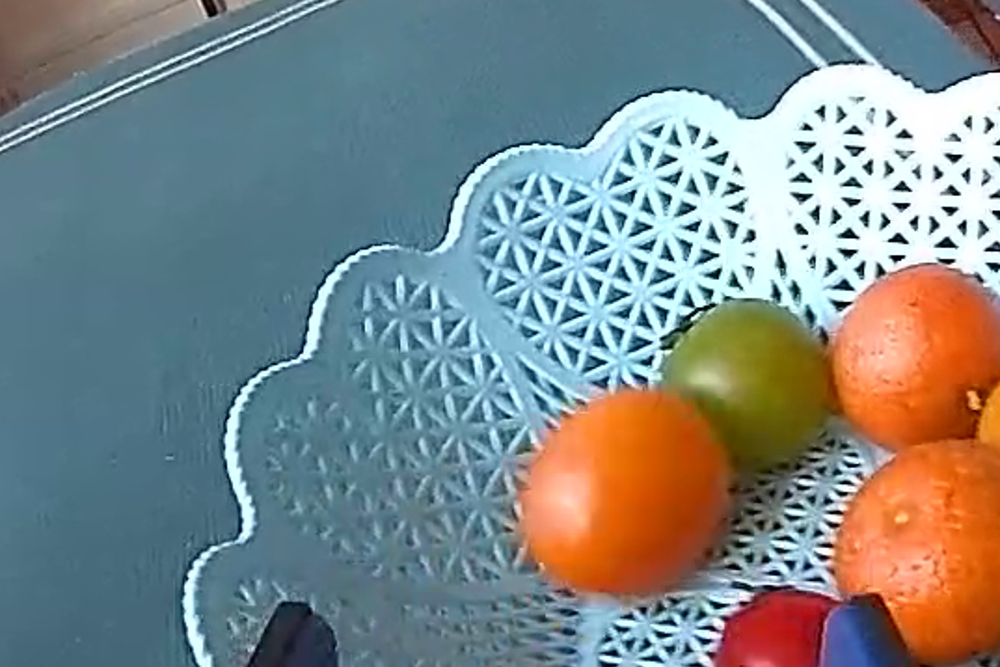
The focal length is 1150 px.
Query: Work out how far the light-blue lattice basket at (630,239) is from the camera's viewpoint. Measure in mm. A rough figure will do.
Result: 258
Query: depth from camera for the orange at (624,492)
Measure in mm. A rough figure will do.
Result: 205
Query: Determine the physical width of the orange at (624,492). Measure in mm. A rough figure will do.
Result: 40
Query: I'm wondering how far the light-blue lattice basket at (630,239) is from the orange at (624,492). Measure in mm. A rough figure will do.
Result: 73
